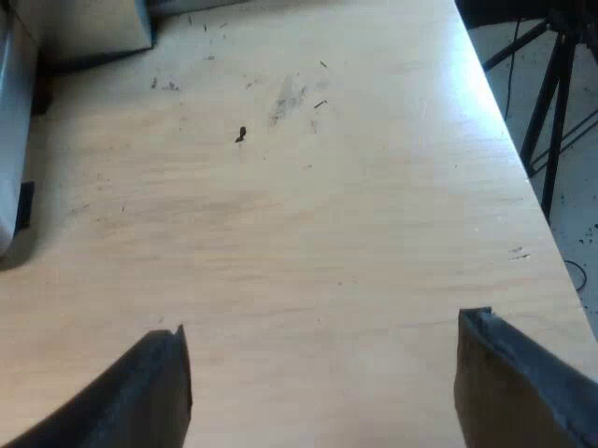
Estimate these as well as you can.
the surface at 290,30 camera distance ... 16.6 inches
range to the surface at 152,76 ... 16.3 inches
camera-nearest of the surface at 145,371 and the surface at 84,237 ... the surface at 145,371
